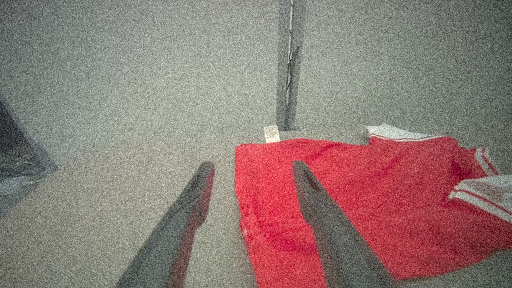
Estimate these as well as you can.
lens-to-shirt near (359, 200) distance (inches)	10
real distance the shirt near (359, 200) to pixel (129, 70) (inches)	29
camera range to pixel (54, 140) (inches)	30
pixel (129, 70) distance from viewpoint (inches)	24
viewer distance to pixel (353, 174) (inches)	11
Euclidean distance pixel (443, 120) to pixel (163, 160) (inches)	39
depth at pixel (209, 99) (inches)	27
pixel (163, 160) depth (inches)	14
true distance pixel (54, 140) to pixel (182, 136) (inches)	21
